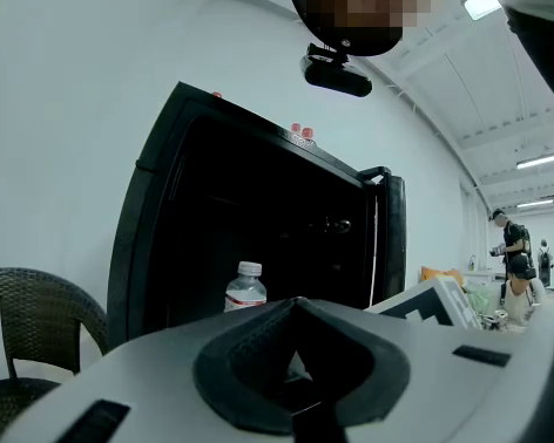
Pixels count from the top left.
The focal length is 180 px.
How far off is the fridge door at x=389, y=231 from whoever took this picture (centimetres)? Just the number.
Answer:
27.5
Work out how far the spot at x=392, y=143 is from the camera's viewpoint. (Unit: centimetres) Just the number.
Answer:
130.5
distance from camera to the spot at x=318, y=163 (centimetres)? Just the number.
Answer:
25.6
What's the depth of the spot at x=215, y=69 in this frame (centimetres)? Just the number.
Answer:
76.0
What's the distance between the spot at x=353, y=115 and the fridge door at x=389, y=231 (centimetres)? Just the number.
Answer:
124.9
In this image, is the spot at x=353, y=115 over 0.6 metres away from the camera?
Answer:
Yes
